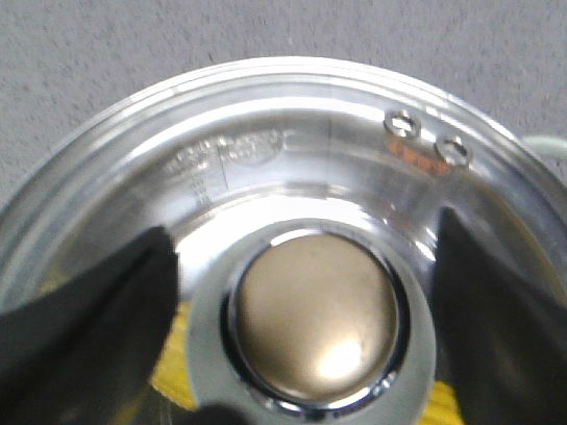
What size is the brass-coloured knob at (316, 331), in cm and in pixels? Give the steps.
True size ≈ 3.8 cm
Endpoints: (316, 234), (316, 402)
Size in pixels = 402 - 234 = 168 px
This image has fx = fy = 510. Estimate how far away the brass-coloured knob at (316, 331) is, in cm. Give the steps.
Distance = focal length * true size / size in pixels = 510 * 3.8 / 168 = 11.5 cm
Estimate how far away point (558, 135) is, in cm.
38.9
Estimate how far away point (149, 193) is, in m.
0.22
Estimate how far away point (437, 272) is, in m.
0.12
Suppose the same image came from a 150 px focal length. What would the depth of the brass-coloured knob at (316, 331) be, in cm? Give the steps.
Distance = focal length * true size / size in pixels = 150 * 3.8 / 168 = 3.4 cm
